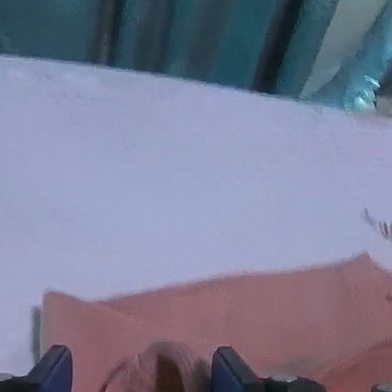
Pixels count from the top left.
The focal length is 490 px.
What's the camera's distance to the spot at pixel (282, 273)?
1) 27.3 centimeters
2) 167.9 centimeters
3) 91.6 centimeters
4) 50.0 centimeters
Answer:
1) 27.3 centimeters
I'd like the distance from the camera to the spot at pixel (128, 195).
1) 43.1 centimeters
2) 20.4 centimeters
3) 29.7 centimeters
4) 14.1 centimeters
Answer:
3) 29.7 centimeters
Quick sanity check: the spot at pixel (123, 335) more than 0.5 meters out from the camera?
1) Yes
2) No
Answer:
2) No
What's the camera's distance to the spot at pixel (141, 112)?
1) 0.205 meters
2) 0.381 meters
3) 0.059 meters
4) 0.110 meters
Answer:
2) 0.381 meters
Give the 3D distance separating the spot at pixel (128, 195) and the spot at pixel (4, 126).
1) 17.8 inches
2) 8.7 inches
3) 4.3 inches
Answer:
3) 4.3 inches
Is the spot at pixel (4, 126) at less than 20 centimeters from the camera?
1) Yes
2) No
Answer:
2) No
